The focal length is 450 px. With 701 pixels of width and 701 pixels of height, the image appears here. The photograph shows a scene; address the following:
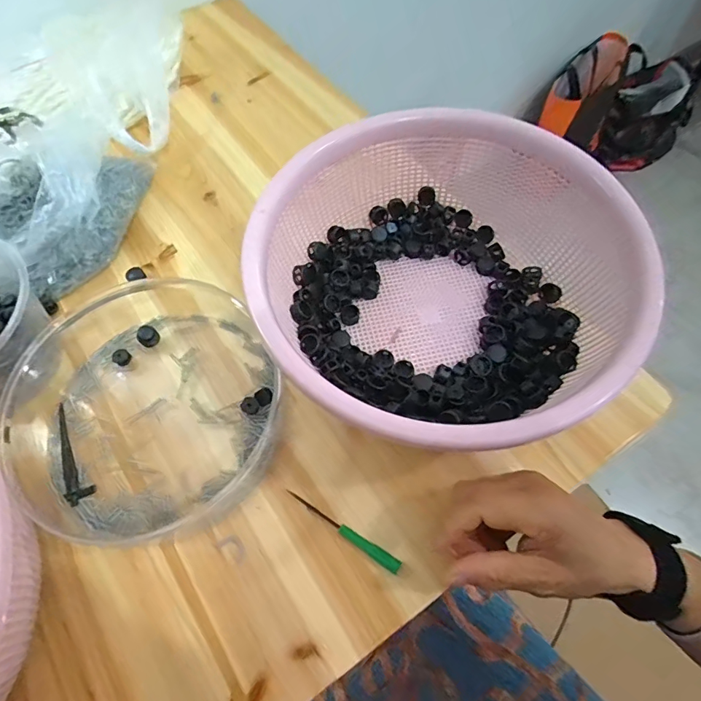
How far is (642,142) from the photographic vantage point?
1.42 metres

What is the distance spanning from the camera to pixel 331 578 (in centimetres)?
31.8

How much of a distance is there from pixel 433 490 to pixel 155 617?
0.699 ft

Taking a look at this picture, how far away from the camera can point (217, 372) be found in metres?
0.39

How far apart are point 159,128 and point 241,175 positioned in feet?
0.32

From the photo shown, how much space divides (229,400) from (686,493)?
3.779 feet

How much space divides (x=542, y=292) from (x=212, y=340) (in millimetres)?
295

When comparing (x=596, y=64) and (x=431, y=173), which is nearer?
(x=431, y=173)

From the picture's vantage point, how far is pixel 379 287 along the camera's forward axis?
415mm

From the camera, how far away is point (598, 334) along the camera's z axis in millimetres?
333

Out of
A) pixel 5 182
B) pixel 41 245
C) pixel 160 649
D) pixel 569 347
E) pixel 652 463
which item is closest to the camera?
pixel 160 649

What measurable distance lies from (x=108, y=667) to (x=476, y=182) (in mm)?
469

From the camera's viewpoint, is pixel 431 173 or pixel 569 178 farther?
pixel 431 173

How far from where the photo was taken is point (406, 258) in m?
0.43

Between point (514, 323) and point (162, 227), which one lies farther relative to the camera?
point (162, 227)

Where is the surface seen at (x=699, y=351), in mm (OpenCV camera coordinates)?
(1077, 3, 1399)

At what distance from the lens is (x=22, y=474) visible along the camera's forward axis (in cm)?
35.7

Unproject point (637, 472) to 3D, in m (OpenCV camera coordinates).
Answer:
(0.695, 0.295, 1.095)

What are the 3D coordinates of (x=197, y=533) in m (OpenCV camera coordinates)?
(-0.113, 0.135, 0.334)

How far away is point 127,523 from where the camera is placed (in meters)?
0.33

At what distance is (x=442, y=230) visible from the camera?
0.43 m

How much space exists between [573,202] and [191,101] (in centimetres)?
45.7

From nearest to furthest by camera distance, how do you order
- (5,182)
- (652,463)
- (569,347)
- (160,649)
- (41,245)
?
(160,649), (569,347), (41,245), (5,182), (652,463)
